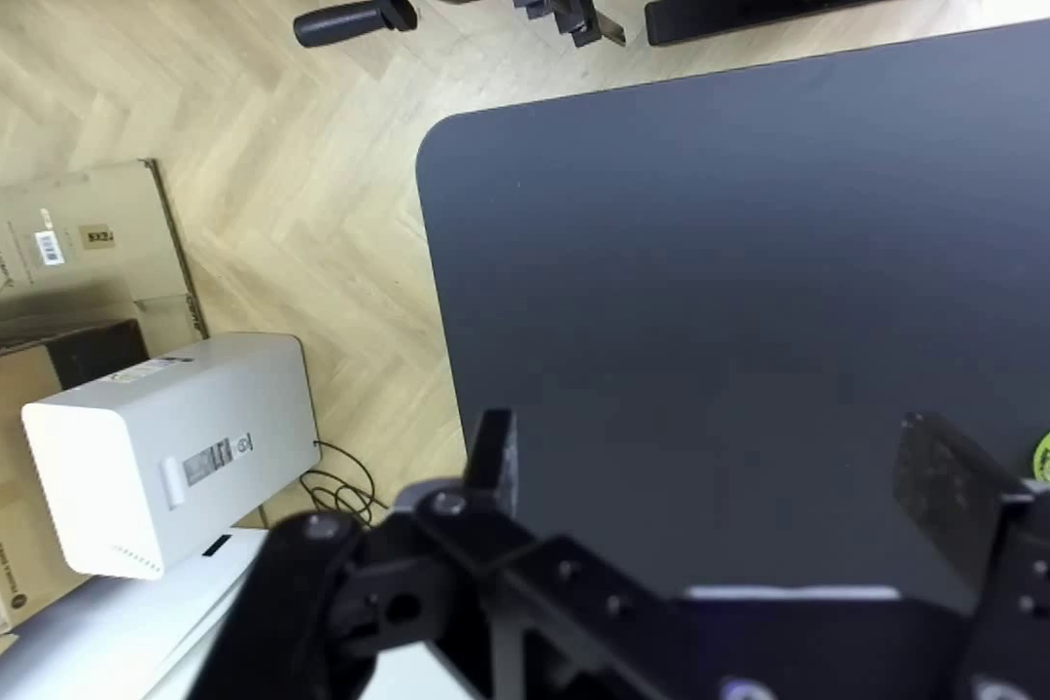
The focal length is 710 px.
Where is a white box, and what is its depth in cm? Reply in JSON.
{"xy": [175, 446], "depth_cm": 131.7}
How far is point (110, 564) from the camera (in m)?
1.33
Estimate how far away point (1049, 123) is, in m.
0.54
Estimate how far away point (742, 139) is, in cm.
59.8
